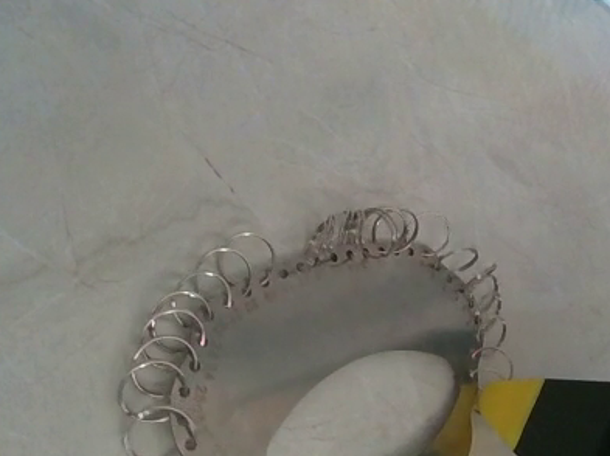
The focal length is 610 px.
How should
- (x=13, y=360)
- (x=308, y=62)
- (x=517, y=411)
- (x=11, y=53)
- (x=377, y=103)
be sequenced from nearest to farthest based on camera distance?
(x=13, y=360) → (x=11, y=53) → (x=517, y=411) → (x=308, y=62) → (x=377, y=103)

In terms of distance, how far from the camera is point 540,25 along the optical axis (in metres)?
0.420

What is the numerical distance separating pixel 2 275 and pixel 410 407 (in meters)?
0.177

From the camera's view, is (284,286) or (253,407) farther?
(284,286)

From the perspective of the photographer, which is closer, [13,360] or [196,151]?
[13,360]

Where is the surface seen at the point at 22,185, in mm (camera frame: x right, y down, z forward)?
(-92, -13, 207)

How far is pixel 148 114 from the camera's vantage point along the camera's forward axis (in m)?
0.239

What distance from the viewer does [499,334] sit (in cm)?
32.3

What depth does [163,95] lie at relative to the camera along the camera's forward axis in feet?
0.800

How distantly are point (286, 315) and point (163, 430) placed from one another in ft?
0.219

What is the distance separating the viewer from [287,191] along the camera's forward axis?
26.6cm

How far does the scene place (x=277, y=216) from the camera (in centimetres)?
26.0

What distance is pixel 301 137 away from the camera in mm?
278

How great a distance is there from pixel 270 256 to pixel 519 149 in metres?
0.198

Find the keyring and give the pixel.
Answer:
(331, 354)

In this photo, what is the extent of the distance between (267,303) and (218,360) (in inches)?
1.25

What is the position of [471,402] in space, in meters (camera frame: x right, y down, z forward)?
(0.084, 0.088, 0.297)

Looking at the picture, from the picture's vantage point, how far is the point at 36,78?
219 mm
